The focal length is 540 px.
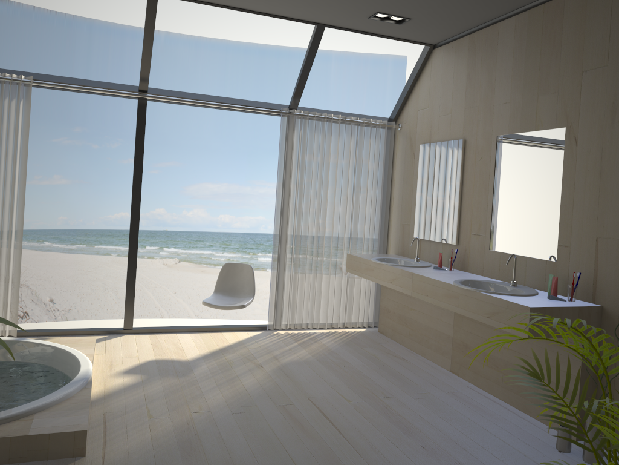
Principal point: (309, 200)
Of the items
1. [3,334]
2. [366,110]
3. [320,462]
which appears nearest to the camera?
[320,462]

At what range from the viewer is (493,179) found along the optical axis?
405 cm

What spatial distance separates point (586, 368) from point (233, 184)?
1270 centimetres

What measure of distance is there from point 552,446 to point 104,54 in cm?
1395

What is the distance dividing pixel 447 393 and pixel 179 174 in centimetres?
1215

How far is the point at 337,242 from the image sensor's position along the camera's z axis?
5.20 m

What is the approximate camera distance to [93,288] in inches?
556

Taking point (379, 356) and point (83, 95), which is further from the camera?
point (83, 95)

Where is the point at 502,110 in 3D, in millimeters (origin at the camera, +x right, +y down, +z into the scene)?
(1441, -671, 4005)

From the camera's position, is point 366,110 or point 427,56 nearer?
point 427,56

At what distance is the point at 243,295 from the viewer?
462 centimetres

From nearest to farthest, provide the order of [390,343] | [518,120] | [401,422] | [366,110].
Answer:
[401,422]
[518,120]
[390,343]
[366,110]

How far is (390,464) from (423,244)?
2494mm

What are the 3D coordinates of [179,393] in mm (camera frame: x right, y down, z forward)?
(-826, 1221, 3393)

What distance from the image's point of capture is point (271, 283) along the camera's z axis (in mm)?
5021

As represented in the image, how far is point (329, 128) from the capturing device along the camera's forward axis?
5165mm

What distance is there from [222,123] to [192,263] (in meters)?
4.02

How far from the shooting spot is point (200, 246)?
15.0 metres

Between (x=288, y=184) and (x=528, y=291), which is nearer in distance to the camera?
(x=528, y=291)

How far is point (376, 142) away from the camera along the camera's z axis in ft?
17.6

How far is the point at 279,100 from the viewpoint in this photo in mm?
15274

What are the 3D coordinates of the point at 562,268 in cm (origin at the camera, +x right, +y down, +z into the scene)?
(160, 43, 339)

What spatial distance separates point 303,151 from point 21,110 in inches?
94.3
